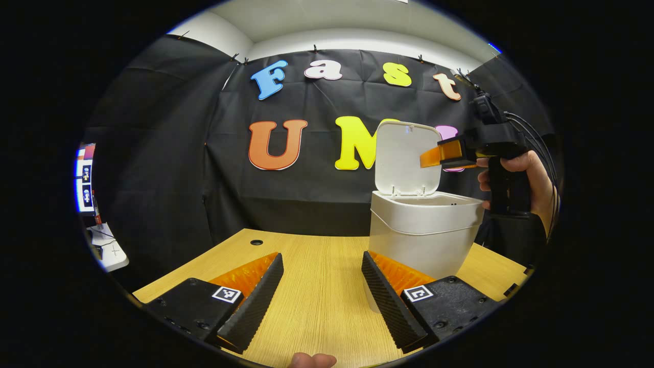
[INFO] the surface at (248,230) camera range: 70.4 centimeters
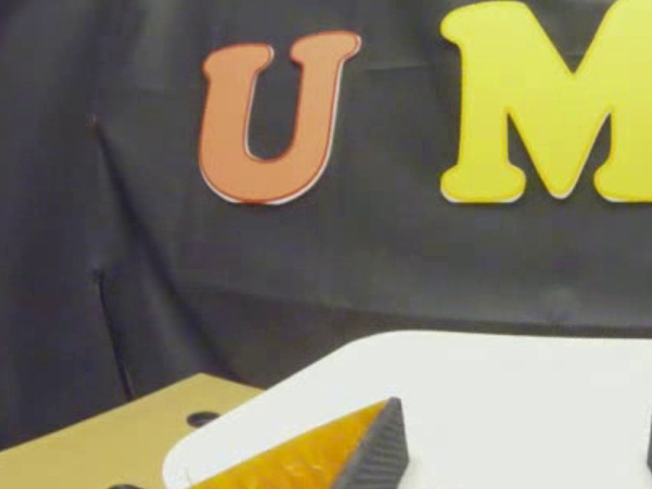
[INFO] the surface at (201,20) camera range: 90.8 centimeters
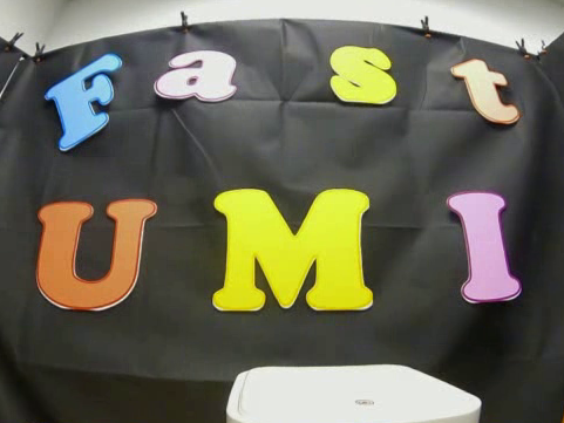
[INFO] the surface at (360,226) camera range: 81.5 centimeters
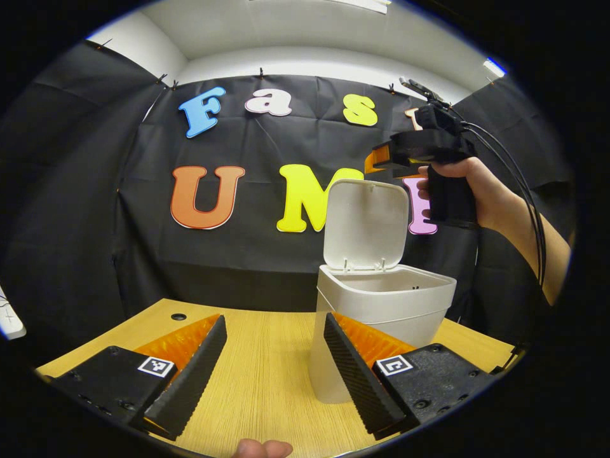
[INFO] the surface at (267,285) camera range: 69.0 centimeters
